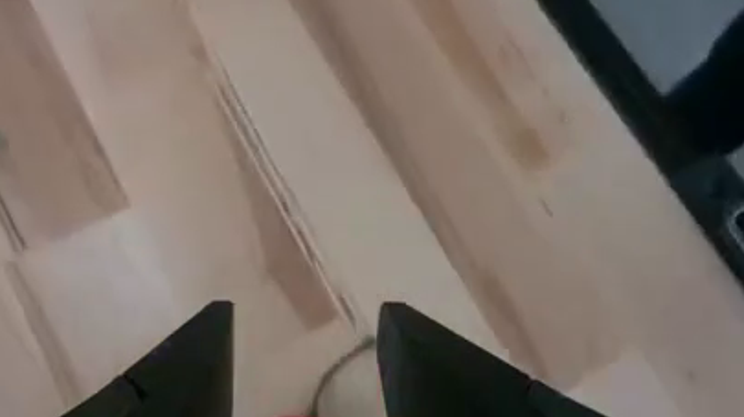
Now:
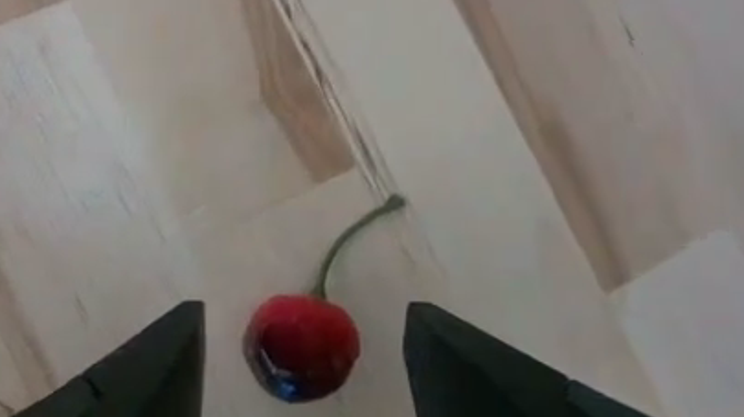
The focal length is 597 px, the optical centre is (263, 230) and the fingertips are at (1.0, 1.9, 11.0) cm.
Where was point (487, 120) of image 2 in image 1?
[437, 280]
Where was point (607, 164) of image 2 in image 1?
[534, 304]
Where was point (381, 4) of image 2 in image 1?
[353, 198]
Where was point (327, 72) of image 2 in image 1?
[316, 250]
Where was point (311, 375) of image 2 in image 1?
out of view
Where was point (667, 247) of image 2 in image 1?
[587, 364]
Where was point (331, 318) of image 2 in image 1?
out of view
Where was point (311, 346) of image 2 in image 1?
out of view
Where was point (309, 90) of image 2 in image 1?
[302, 263]
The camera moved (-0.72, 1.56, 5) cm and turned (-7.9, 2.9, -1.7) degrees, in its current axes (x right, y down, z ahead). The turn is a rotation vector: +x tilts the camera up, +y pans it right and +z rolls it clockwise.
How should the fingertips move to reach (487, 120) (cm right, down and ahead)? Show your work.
Match in image 1: (437, 280)
Lens distortion: small
Corrected for the turn = (437, 280) rotated by (7.9, -2.9, 1.7) degrees = (404, 202)
Disparity in x = 404 - 487 = -83 px
Pixels from centre = 404 - 263 = 141 px
Depth = (focal length · move right - pixels from centre · move ahead) / disparity = (597 · (-0.72) - 141 · 5) / (-83) = (-429.84 - 705) / (-83) = -1134.84 / (-83) = 13.7 cm
Right of the camera = (x - centre x) · depth / focal length = (487 - 263) · 13.7 / 597 = 5.1 cm
Down from the camera = (y - centre y) · depth / focal length = (120 - 230) · 13.7 / 597 = -2.5 cm
Offset = (right, down, depth) - fingertips = (5.1, -2.5, 13.7) - (1.0, 1.9, 11.0) = (4.1, -4.4, 2.7) cm
Between the fingers? no
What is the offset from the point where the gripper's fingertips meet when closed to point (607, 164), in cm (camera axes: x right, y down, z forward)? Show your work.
Match in image 1: (534, 304)
Lens distortion: small
Corrected for the turn = (534, 304) rotated by (7.9, -2.9, 1.7) degrees = (495, 228)
Disparity in x = 495 - 607 = -112 px
Pixels from centre = 495 - 263 = 232 px
Depth = (focal length · move right - pixels from centre · move ahead) / disparity = (597 · (-0.72) - 232 · 5) / (-112) = (-429.84 - 1160) / (-112) = -1589.84 / (-112) = 14.2 cm
Right of the camera = (x - centre x) · depth / focal length = (607 - 263) · 14.2 / 597 = 8.2 cm
Down from the camera = (y - centre y) · depth / focal length = (164 - 230) · 14.2 / 597 = -1.6 cm
Offset = (right, down, depth) - fingertips = (8.2, -1.6, 14.2) - (1.0, 1.9, 11.0) = (7.2, -3.5, 3.2) cm
Between the fingers? no
